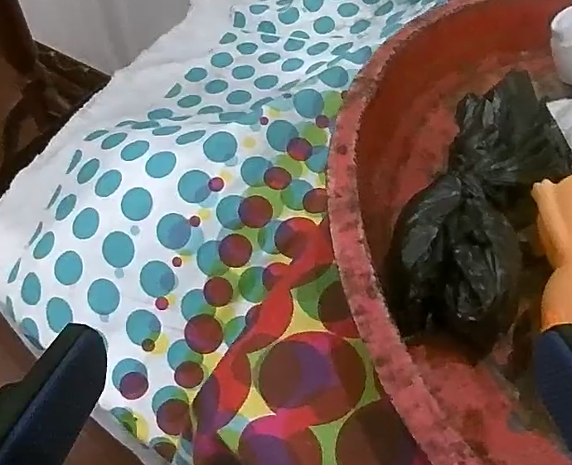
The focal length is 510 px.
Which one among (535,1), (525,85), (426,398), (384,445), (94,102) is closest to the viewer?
(426,398)

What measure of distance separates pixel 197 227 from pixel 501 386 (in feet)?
0.78

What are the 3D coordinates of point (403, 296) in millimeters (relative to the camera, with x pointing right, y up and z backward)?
(36, -20, -154)

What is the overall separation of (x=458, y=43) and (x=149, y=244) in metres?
0.24

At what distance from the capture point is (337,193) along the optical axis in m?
0.16

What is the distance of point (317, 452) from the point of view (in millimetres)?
150

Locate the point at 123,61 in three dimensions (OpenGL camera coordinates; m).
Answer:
(-0.360, 0.363, -1.030)

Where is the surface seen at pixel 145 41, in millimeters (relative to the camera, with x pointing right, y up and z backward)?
(-280, 366, -925)

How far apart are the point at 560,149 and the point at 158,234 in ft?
0.86

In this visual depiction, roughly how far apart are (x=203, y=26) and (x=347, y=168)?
1.524 ft

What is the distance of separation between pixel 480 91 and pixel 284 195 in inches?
6.31

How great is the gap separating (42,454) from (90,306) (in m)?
0.28

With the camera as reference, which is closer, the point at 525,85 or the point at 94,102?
the point at 525,85

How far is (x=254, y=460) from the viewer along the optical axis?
0.505 feet

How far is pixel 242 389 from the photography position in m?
0.17

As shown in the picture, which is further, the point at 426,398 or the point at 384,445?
the point at 384,445

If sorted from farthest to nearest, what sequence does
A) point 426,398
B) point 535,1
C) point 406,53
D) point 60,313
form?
1. point 60,313
2. point 535,1
3. point 406,53
4. point 426,398

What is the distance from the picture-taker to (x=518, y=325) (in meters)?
0.17

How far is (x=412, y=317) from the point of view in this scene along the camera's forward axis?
0.506 feet

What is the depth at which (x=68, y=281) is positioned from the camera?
1.121ft

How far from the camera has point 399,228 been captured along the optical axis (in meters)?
0.16

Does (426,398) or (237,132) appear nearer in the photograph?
(426,398)

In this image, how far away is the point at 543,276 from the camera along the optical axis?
17.8cm
